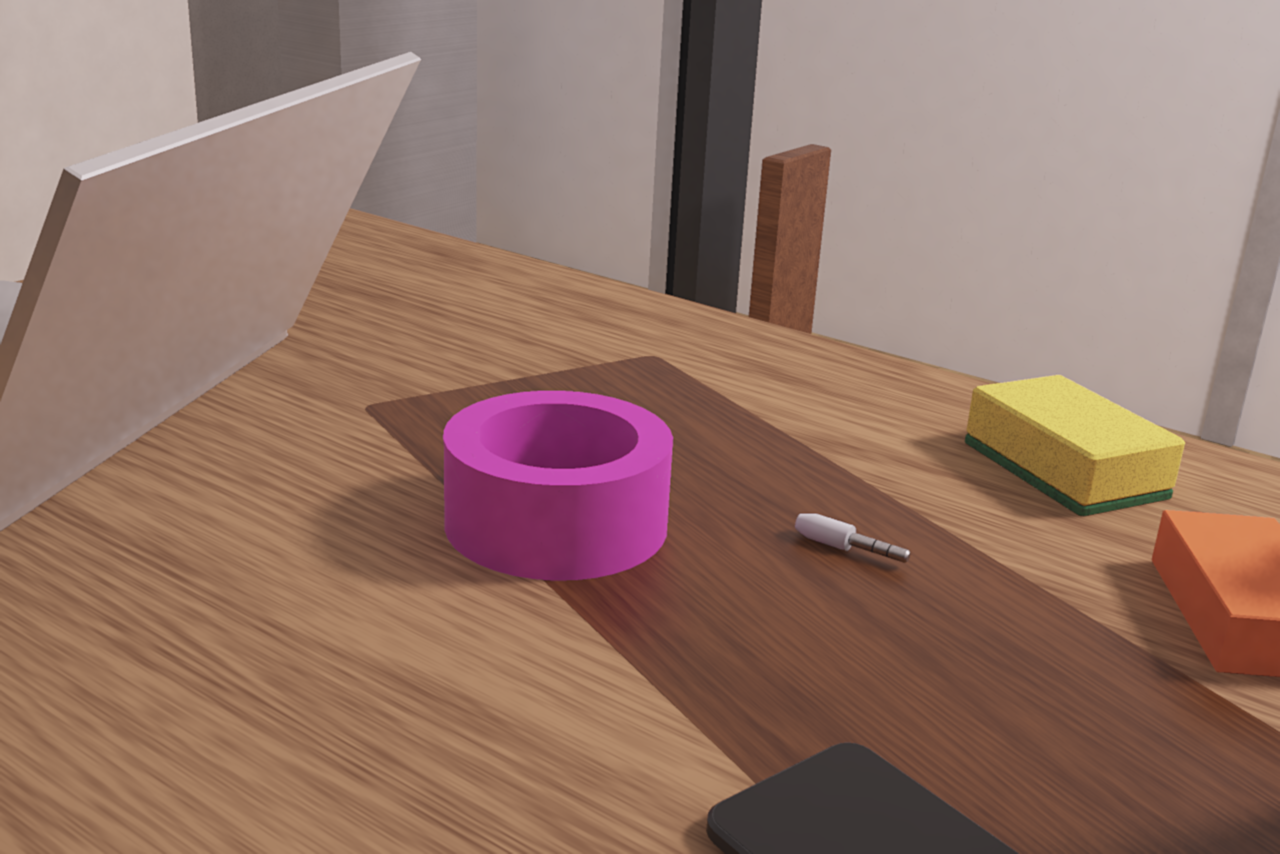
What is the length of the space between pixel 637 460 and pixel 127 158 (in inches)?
9.81

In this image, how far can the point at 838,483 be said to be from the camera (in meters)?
0.71

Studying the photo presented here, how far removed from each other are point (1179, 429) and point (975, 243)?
64.8 cm

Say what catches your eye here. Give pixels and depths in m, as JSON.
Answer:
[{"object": "box", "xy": [1225, 585], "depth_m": 0.576}, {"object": "sponge", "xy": [1074, 444], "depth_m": 0.691}]

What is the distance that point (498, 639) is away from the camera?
561mm

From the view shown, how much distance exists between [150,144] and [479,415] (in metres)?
0.20

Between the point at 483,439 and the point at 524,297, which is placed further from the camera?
the point at 524,297

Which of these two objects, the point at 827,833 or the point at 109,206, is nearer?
the point at 827,833

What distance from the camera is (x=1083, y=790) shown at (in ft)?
1.60

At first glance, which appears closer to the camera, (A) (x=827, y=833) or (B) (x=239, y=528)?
(A) (x=827, y=833)

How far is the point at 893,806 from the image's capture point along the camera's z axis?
0.46m

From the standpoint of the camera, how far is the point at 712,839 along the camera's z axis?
0.45 m

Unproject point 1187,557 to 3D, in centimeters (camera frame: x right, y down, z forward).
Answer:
(24.7, 5.9, 60.6)

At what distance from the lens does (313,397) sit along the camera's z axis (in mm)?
785

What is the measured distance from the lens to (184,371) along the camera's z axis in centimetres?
72.9

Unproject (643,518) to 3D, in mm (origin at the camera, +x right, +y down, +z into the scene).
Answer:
(2, 42, 616)

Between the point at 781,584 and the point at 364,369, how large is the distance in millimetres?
336

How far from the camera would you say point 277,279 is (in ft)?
2.57
